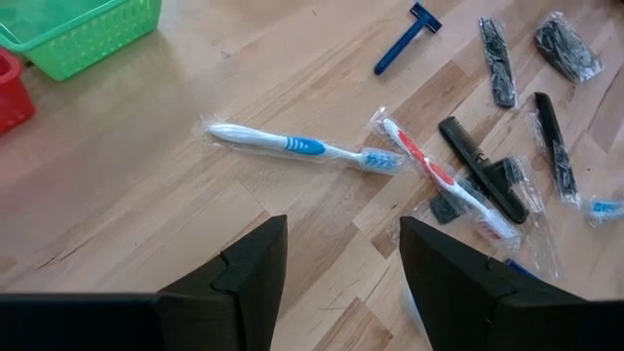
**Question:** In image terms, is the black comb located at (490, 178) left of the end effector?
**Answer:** No.

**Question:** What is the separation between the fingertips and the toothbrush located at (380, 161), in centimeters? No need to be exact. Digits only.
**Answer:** 17

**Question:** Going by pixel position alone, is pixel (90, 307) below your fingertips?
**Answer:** Yes.

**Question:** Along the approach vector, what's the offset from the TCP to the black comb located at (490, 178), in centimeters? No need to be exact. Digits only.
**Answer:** 20

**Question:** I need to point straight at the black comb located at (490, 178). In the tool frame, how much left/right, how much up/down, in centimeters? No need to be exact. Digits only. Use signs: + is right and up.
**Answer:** [17, -5]

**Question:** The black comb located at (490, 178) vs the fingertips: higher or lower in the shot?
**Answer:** Higher.

